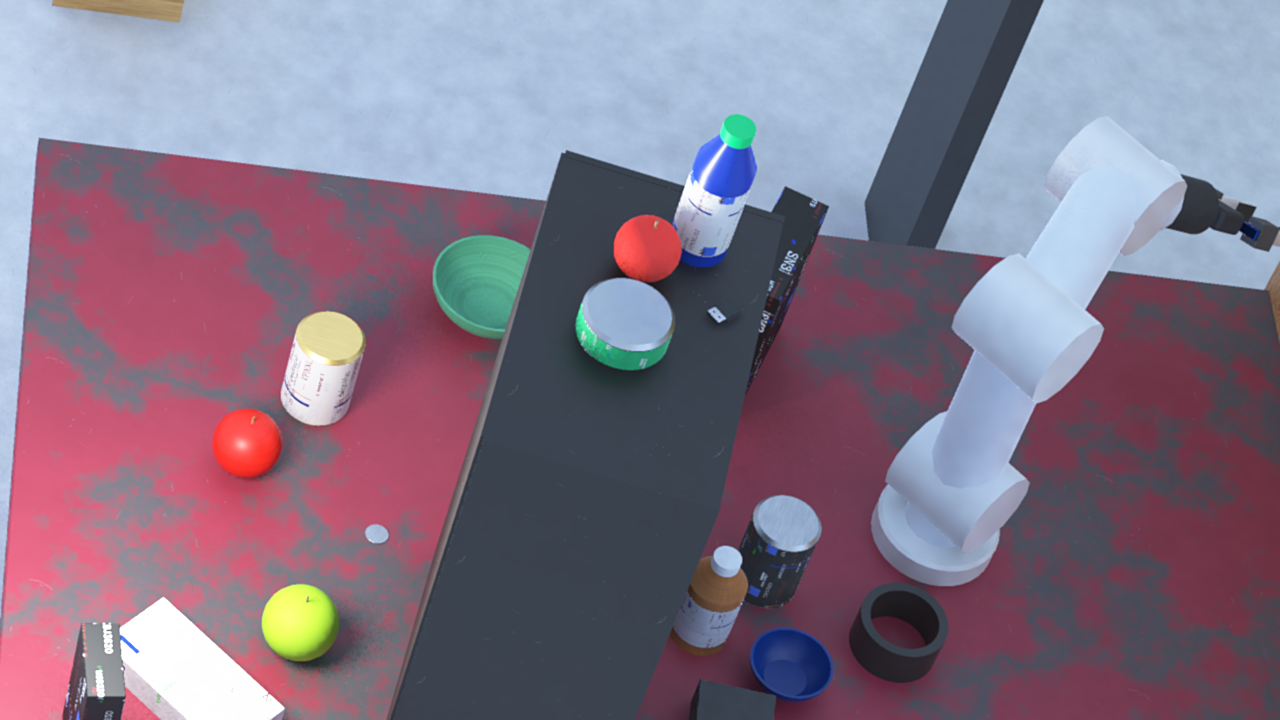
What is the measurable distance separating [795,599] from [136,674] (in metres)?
0.73

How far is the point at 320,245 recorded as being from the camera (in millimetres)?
4190

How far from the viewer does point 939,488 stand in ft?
13.13

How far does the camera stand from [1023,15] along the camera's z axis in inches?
189.09

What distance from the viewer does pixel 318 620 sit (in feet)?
12.40

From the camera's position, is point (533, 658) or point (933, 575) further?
point (933, 575)

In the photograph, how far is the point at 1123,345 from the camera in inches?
172.42

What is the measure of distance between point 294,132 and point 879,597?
4.999ft

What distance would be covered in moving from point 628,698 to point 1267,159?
2426 mm

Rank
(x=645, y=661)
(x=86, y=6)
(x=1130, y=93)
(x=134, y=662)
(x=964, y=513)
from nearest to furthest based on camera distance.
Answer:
(x=645, y=661)
(x=134, y=662)
(x=964, y=513)
(x=86, y=6)
(x=1130, y=93)

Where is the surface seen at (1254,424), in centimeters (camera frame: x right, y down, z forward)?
(70.8, 7.4, 434.7)

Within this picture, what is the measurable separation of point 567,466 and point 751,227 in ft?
1.18

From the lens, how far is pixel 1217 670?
13.441 feet

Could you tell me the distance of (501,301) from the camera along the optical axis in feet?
13.76

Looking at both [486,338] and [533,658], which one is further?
[486,338]

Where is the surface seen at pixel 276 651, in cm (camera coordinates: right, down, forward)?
(-36.6, 29.3, 379.5)

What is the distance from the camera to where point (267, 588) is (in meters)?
3.87
